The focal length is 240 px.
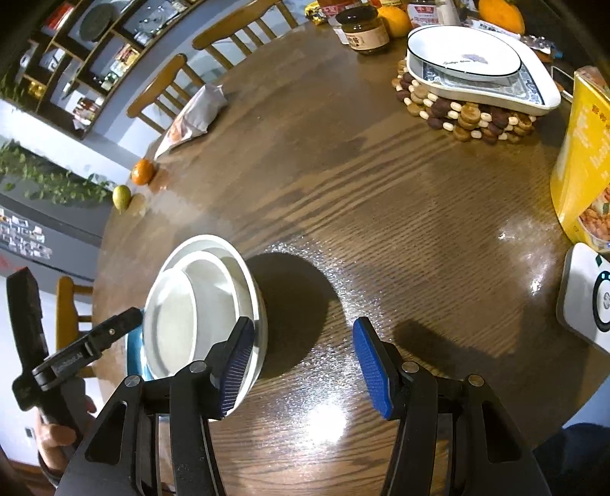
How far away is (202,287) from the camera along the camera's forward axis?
144 mm

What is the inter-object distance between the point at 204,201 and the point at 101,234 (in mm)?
1355

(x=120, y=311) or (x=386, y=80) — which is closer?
(x=386, y=80)

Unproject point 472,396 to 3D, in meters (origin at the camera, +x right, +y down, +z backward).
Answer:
(0.059, 0.048, -0.056)

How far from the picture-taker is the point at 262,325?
0.129 meters

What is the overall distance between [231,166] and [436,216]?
24.6cm

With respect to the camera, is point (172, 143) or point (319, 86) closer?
point (319, 86)

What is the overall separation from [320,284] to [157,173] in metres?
0.473

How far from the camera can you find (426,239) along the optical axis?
5.78 inches

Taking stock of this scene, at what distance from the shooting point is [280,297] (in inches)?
7.47

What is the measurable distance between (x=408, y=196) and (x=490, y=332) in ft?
0.374

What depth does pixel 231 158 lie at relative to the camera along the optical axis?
282 mm

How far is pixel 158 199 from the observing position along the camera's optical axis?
0.373 meters

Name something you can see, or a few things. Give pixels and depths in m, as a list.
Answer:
- table (381, 191): 0.172 m

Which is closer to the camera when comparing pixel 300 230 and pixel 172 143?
pixel 300 230

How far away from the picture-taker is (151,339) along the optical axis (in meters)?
0.159

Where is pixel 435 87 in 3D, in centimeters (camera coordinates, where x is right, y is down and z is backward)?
(10.3, -13.5, -12.4)

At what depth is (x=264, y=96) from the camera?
0.300 meters
